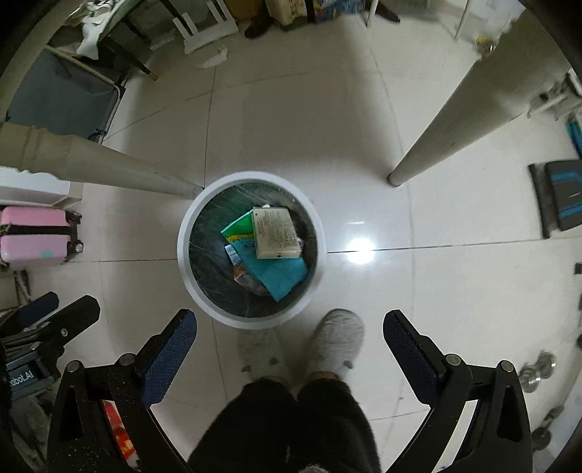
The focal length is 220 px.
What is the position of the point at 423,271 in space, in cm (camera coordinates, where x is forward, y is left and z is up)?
(51.4, -35.5, -6.3)

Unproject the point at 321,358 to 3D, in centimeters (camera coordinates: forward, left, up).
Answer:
(50.5, -8.0, -27.6)

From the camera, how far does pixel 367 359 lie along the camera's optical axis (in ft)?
1.778

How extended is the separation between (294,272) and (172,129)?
2.161ft

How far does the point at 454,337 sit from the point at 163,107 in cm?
126.5

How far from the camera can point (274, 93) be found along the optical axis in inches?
21.69

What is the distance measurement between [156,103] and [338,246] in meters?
0.853

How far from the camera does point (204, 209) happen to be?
35.5 centimetres

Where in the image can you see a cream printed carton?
(276,233)

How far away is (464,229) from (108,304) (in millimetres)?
1281

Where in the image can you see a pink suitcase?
(35, 233)

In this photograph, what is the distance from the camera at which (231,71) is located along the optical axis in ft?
1.870

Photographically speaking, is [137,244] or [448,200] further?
[137,244]

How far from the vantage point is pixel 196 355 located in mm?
614

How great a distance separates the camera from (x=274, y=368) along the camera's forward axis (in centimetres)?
53.9

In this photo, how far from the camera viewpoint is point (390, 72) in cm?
48.8

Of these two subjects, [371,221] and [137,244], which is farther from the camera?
[137,244]

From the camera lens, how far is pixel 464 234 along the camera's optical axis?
0.490 meters

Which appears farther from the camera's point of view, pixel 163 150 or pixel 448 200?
pixel 163 150
